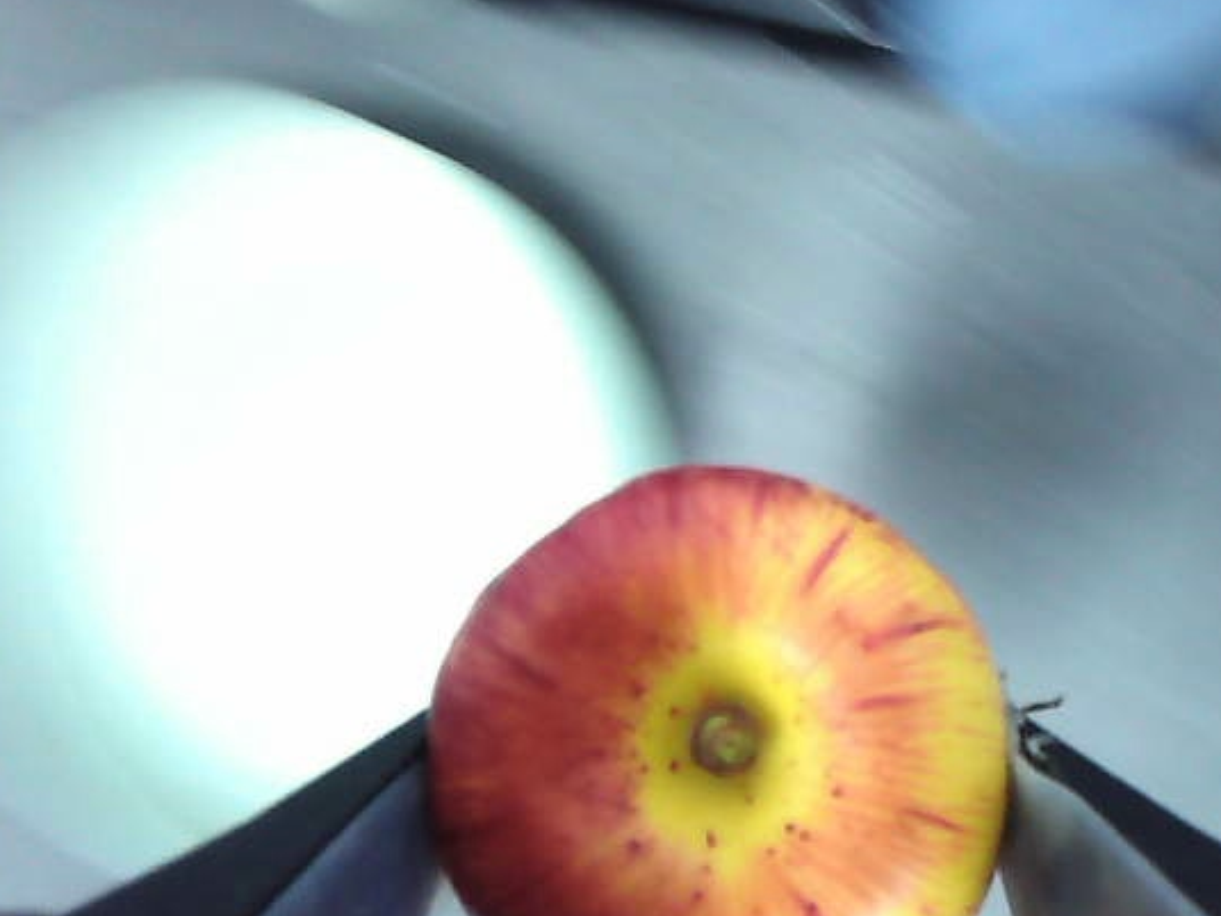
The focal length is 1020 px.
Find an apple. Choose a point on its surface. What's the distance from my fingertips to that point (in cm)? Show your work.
Where the fingertips would meet: pixel (725, 732), depth ≈ 13.4 cm
Apple: pixel (720, 730), depth ≈ 11.0 cm
Ahead = object depth - fingertip depth = 11.0 - 13.4 = -2.4 cm
Right of the fingertips ≈ 0.0 cm
Down from the fingertips ≈ -0.5 cm
Distance = √(ahead² + right² + down²) = √((-2.4)² + 0.0² + (-0.5)²) = 2.5 cm
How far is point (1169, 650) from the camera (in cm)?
24.8
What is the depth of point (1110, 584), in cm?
25.1
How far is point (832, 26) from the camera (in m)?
0.247
